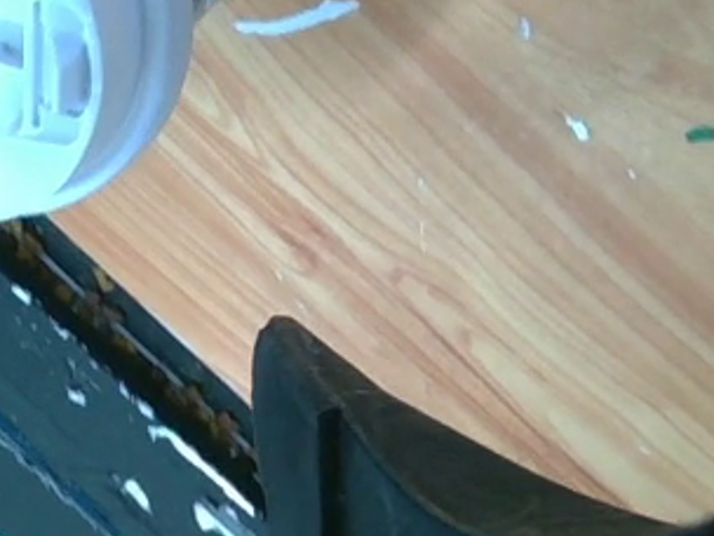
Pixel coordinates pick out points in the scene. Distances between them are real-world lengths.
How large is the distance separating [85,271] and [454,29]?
16.3cm

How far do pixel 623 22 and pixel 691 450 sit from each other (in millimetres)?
114

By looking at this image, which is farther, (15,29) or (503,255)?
(503,255)

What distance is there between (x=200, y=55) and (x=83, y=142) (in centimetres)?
11.5

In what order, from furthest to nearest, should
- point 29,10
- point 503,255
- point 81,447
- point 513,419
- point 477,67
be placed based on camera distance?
point 81,447 > point 513,419 > point 503,255 > point 477,67 > point 29,10

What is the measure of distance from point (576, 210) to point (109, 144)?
0.435 ft

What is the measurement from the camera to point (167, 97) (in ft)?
0.565

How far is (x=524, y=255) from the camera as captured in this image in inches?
10.67

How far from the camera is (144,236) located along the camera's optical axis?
306 mm

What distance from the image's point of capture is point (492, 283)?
27.7cm

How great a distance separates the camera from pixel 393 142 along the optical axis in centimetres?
26.6

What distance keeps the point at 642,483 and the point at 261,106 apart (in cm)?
14.2

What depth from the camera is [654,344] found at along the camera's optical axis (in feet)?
0.897

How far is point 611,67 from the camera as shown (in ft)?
0.790

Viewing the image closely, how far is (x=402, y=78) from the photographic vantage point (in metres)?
0.256

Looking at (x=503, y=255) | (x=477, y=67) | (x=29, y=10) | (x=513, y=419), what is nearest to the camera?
(x=29, y=10)

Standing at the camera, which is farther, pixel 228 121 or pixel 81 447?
pixel 81 447

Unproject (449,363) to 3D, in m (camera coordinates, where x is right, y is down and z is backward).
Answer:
(0.024, 0.026, -0.295)

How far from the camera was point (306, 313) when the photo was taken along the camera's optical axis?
0.302m

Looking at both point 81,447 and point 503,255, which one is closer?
point 503,255

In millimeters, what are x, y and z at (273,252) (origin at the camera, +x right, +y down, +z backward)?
(-25, -5, -294)

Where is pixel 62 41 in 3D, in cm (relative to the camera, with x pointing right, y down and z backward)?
(-4.6, -3.6, -15.1)

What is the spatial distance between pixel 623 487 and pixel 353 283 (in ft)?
0.292
